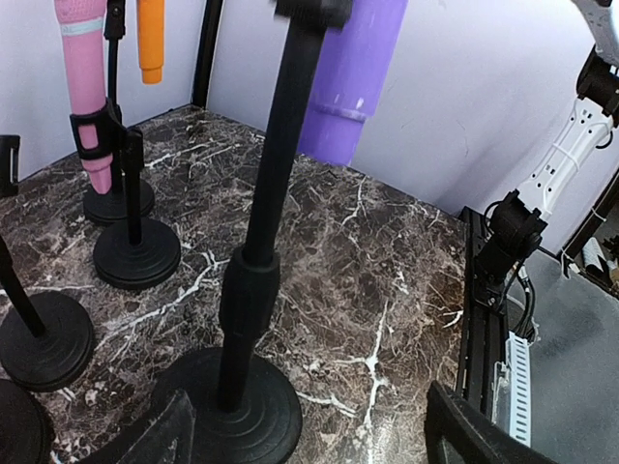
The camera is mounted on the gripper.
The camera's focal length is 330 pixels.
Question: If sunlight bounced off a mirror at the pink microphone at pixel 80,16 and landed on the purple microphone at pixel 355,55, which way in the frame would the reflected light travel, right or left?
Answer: right

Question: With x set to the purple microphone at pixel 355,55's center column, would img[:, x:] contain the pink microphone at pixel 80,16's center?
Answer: no

